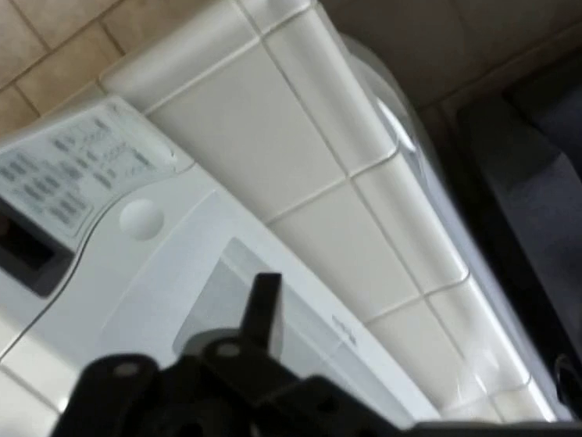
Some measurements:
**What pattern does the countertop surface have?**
A grid of pale square tiles

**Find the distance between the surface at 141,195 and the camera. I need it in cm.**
Maybe 44.4 centimetres.

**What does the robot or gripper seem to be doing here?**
The gripper seems to be reaching toward the front of a white appliance that looks like a microwave.

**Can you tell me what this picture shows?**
A dark gripper is in front of a white microwave-like appliance with a button panel, sitting on a white tiled counter seen at a tilted angle.

